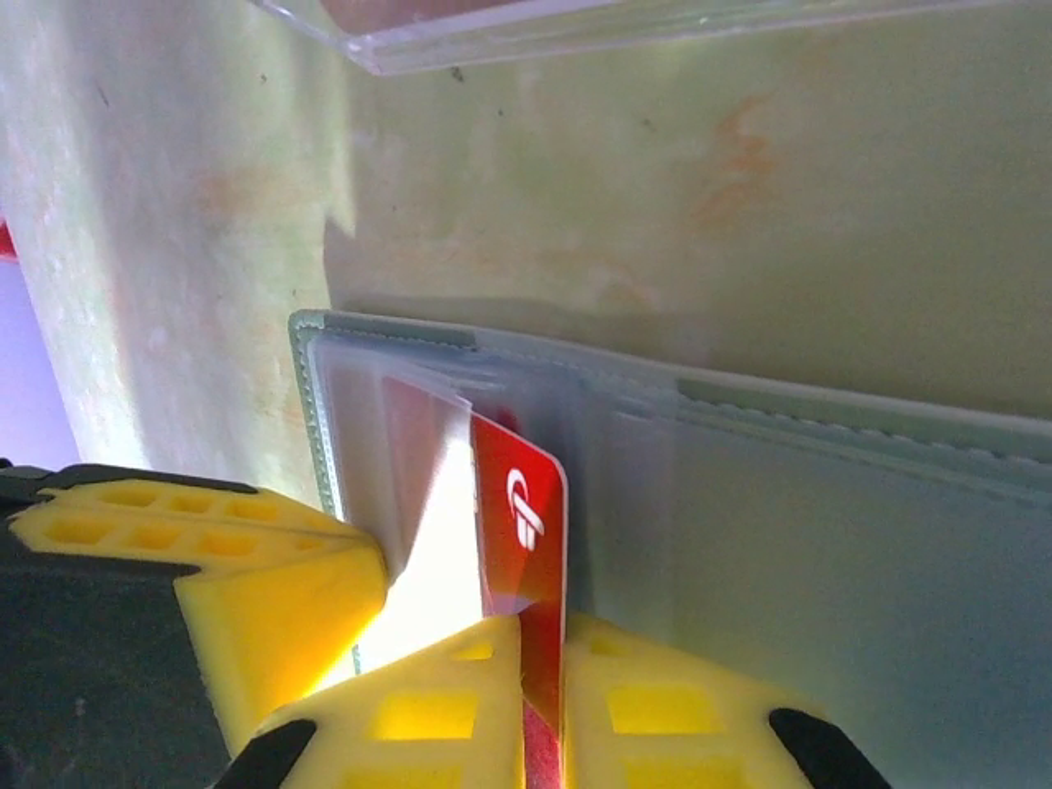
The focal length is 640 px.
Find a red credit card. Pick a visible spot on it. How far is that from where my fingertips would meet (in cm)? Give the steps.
Where the fingertips would meet: pixel (542, 646), depth ≈ 9.3 cm
Red credit card: pixel (520, 477), depth ≈ 9.0 cm
Ahead = object depth − fingertip depth = 9.0 − 9.3 = -0.3 cm
Right of the fingertips ≈ -0.3 cm
Down from the fingertips ≈ -2.5 cm
Straight-line distance = √(ahead² + right² + down²) = √((-0.3)² + (-0.3)² + (-2.5)²) = 2.5 cm
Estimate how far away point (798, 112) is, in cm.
6.6
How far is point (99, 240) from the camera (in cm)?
27.7
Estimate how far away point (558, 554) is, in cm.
8.2
